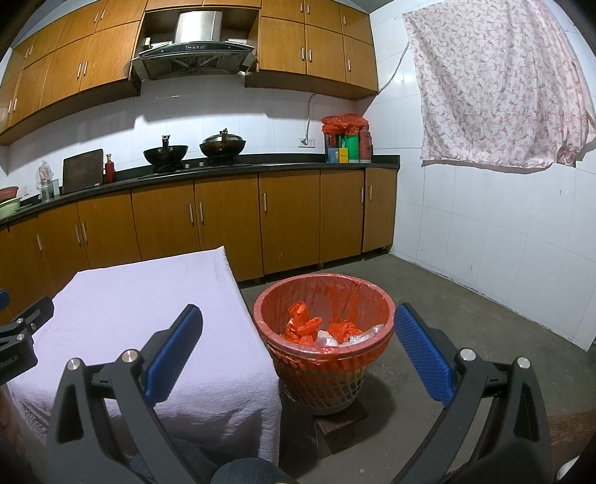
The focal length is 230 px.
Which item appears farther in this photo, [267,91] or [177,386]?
[267,91]

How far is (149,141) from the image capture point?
1.399 meters

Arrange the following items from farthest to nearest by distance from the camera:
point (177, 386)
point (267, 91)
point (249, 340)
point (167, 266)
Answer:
point (267, 91) → point (167, 266) → point (249, 340) → point (177, 386)

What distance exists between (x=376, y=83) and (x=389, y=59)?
27.9 centimetres

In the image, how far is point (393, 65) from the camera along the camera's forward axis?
1445mm

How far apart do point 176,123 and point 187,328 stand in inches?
73.87

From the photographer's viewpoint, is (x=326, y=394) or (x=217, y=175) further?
(x=217, y=175)

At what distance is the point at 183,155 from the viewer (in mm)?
1329

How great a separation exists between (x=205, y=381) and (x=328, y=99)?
228.4cm

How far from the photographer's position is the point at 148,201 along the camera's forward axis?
1076 mm

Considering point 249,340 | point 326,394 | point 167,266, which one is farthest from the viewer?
point 167,266

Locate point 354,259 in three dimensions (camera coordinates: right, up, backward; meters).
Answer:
(0.454, -0.140, -1.854)

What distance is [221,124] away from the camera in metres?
1.602

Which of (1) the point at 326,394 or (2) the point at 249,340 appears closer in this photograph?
(2) the point at 249,340

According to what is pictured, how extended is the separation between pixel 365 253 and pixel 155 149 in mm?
1780

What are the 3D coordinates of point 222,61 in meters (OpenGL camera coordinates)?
(-0.550, 1.304, -1.251)

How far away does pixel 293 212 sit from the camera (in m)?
1.462

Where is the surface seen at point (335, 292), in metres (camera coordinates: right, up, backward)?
(0.091, -0.125, -0.563)

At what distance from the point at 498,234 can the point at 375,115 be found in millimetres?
1449

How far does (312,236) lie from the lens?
1570 millimetres

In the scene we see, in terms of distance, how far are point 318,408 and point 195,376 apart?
0.988 ft

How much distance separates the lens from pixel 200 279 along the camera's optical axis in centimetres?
54.3

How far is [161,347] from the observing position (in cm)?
7.7
